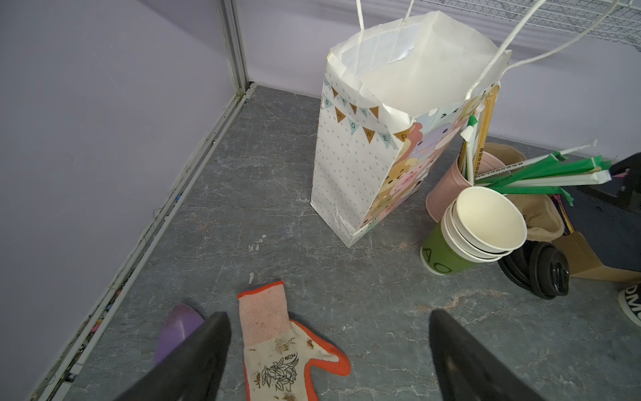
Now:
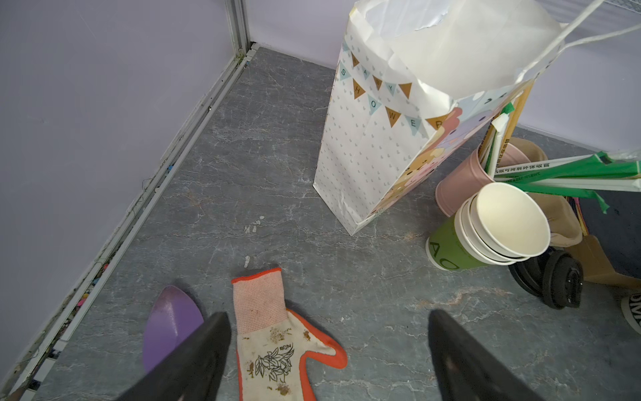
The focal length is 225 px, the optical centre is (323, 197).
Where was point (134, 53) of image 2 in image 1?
[149, 99]
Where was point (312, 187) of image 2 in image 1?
[309, 205]
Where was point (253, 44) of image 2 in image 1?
[252, 83]
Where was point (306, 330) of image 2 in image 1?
[310, 338]
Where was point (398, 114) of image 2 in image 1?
[373, 132]
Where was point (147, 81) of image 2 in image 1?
[159, 122]
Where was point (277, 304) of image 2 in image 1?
[280, 316]
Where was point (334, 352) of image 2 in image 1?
[337, 359]
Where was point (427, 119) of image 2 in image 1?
[394, 134]
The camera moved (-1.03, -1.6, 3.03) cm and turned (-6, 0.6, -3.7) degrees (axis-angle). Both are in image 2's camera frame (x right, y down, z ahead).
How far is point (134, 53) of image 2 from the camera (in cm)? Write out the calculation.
Match in image 1: (149, 99)
Lens distortion: small, but non-square pixels can throw off triangulation
Estimated depth ≈ 33.7 cm
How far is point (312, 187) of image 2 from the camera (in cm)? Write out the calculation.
Match in image 1: (309, 205)
Lens distortion: small
With the camera's turn undone = (309, 205) rotated by (6, -0.6, 3.7) degrees = (307, 180)
Shift in y = 180 − 187 = -7 px, too small to triangulate
Estimated depth ≈ 41.2 cm
